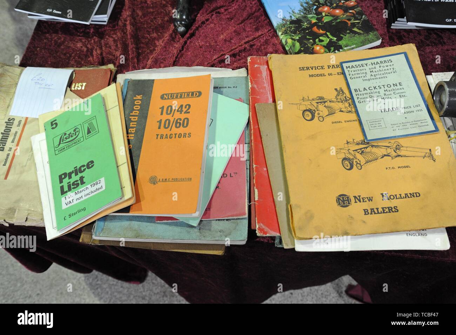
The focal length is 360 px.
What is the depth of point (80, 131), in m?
0.530
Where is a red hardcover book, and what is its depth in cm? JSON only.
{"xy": [257, 149], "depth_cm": 53.0}
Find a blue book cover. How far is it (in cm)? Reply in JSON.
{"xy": [170, 230], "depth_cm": 50.4}
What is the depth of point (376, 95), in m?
0.532
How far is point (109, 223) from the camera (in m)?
0.511
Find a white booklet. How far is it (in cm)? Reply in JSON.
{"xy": [379, 241], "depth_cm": 48.3}
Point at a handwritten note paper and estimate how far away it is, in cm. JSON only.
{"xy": [40, 91], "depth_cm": 58.9}
